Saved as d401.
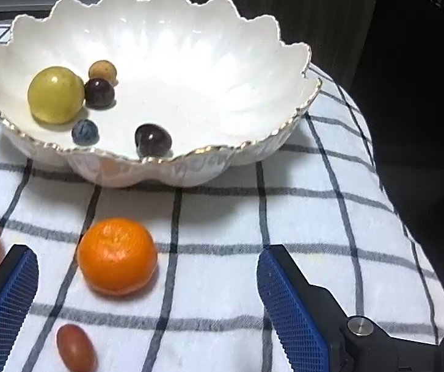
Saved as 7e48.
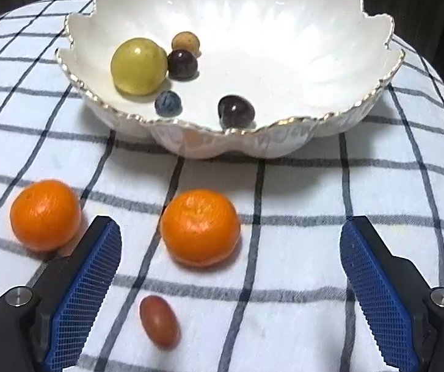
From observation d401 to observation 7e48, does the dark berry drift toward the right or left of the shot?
right
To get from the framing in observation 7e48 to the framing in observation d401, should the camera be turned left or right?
right
